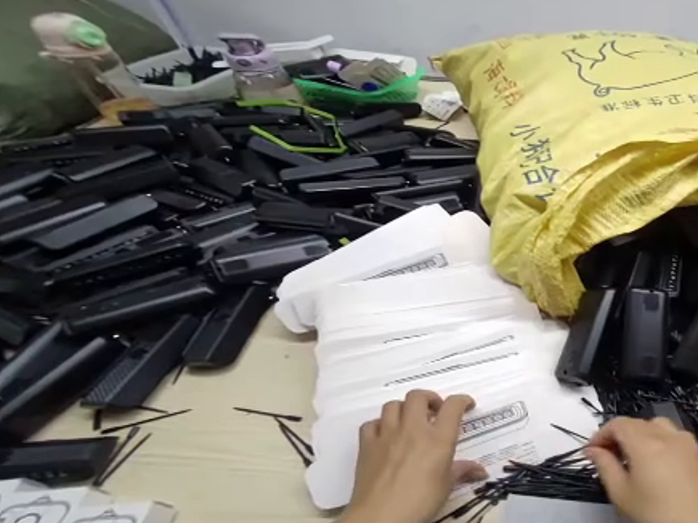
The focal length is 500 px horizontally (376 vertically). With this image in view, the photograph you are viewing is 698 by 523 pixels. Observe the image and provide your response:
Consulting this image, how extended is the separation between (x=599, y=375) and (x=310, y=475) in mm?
256

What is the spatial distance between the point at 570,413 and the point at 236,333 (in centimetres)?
35.4

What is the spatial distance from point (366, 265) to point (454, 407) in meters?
0.246

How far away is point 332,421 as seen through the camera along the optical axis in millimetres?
462

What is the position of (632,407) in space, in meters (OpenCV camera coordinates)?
(0.235, 0.176, 0.397)

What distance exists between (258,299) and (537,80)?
0.484m

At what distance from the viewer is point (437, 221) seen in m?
0.594

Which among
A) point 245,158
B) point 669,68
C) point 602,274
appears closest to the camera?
point 602,274

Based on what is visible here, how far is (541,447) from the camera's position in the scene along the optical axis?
0.406m

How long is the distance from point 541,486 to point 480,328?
0.186 metres

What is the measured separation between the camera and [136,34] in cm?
148.5

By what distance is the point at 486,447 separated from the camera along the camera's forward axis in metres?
0.418

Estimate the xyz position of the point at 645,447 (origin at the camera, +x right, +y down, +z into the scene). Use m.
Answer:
(0.171, 0.158, 0.273)

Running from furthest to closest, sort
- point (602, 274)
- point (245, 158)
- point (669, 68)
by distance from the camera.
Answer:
point (245, 158) → point (669, 68) → point (602, 274)

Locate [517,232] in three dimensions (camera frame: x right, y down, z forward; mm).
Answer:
(157, -39, 497)

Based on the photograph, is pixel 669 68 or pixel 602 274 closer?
pixel 602 274

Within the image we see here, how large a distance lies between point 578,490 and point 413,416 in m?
0.152

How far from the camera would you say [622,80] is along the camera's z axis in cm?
55.6

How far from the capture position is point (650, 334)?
40.6cm

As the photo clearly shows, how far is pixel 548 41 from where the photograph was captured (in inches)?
26.75

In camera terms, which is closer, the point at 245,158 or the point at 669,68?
the point at 669,68

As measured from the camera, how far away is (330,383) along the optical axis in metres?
0.488
